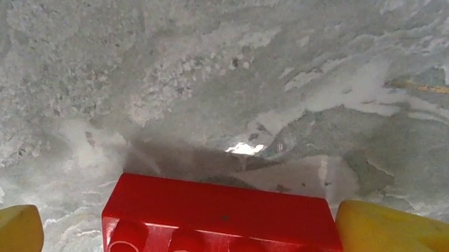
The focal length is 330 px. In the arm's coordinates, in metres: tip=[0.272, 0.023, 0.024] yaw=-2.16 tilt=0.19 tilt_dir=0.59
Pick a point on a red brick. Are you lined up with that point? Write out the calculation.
Red brick: at (218, 238)
Spot straight below the gripper: (189, 219)
Gap right in the picture: about 0.009 m
Gap up in the picture: about -0.001 m
Picture right, in the arm's axes = (cos(yaw), sin(yaw)) = (cos(-2.16), sin(-2.16)) = (-0.556, -0.831)
Picture up, in the arm's axes = (-sin(yaw), cos(yaw)) = (0.831, -0.556)
Move = gap right * picture right + gap up * picture up = 0.009 * (-0.556, -0.831) + (-0.001) * (0.831, -0.556) = (-0.006, -0.007) m
New position = tip + move = (0.272, 0.023) + (-0.006, -0.007) = (0.266, 0.016) m
Length of the move = sqrt((-0.006)^2 + (-0.007)^2) = 0.009 m
Lined up (within 0.02 m)? 0.009 < 0.02, so yes
